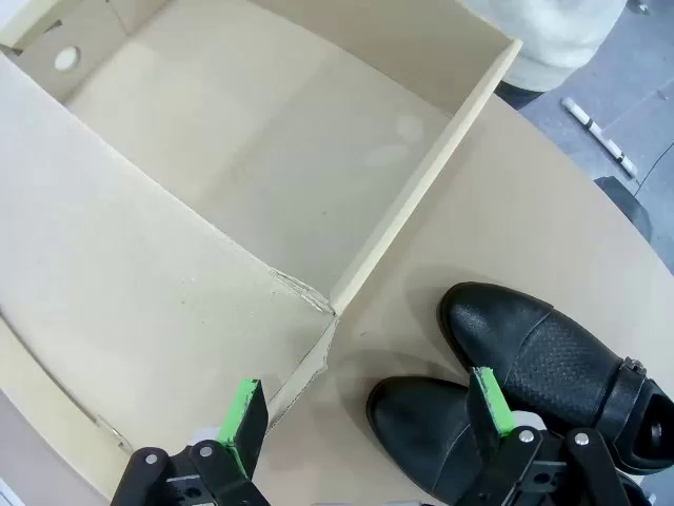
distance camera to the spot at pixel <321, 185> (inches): 11.5
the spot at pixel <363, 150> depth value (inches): 11.8
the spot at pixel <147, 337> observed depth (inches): 7.3
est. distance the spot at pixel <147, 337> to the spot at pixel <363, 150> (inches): 8.4
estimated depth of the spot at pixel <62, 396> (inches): 9.3
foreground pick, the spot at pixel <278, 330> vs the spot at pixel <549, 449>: spot at pixel <549, 449>
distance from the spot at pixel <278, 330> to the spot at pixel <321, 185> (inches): 6.2
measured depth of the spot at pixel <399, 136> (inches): 12.0
